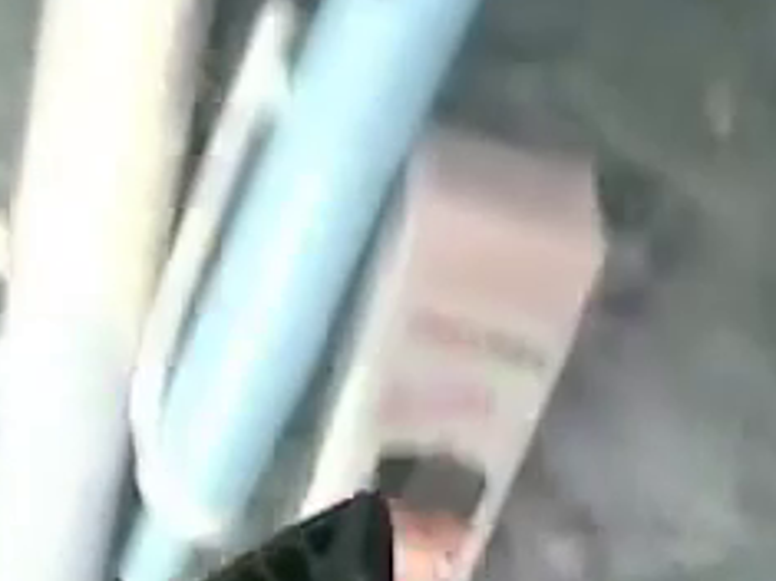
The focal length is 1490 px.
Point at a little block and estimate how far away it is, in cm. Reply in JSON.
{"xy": [467, 344], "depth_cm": 12.2}
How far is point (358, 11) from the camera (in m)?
0.116
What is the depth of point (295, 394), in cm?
13.4
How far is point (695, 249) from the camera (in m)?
0.134
